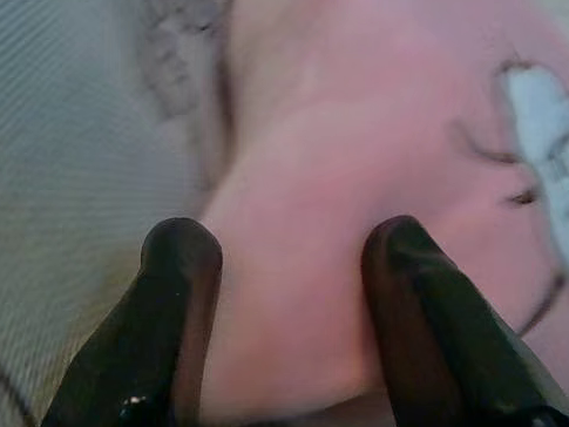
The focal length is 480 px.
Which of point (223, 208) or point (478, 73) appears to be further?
point (478, 73)

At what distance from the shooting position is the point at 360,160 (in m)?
0.108

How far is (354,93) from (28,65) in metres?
0.074

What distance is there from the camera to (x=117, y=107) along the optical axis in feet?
0.379

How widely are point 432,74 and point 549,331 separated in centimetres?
6.9

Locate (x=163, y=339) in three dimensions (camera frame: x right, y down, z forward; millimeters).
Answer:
(-17, 17, 65)

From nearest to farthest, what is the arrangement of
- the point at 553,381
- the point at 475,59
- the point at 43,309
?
the point at 553,381 → the point at 43,309 → the point at 475,59

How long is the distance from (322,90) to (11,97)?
0.071 m

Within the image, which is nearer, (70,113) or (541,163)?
(70,113)

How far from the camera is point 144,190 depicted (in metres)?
0.113

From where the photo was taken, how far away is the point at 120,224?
0.106 metres

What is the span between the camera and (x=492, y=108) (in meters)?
0.132

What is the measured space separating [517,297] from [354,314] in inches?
1.78

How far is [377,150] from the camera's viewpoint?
11.1 centimetres

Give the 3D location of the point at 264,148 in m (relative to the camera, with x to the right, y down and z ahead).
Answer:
(-0.005, -0.015, 0.111)

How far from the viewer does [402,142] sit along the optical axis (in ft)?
0.372

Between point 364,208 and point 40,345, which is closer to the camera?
point 40,345

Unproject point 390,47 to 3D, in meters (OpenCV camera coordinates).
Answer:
(0.029, -0.045, 0.131)

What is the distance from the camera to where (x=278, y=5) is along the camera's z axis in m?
0.166

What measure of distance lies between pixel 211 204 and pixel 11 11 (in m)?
0.058

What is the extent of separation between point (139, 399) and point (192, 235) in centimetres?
3.7

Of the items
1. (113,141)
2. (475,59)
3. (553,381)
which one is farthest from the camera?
(475,59)

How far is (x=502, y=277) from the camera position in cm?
11.5
